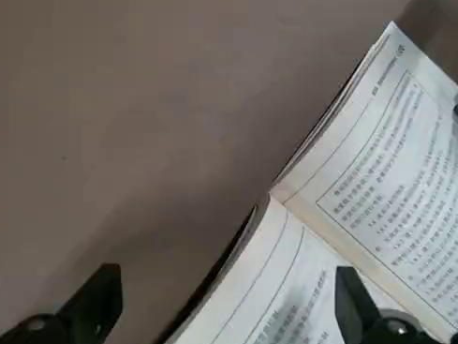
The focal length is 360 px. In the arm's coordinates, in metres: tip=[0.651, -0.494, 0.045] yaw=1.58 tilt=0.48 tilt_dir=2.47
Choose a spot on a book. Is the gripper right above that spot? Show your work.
Book: at (415, 199)
Spot straight below the gripper: (226, 269)
Error right in the picture ≈ 0.118 m
Error up in the picture ≈ 0.037 m
Picture right, in the arm's axes = (cos(yaw), sin(yaw)) = (cos(1.58), sin(1.58)) = (-0.009, 1.000)
Picture up, in the arm's axes = (-sin(yaw), cos(yaw)) = (-1.000, -0.009)
Move = error right × picture right + error up × picture up = 0.118 × (-0.009, 1.000) + 0.037 × (-1.000, -0.009) = (-0.038, 0.118) m
Target = tip + move = (0.651, -0.494) + (-0.038, 0.118) = (0.613, -0.376) m
Distance to move = √((-0.038)² + 0.118²) = 0.124 m
Lined up (within 0.02 m)? 0.124 ≥ 0.02, so no
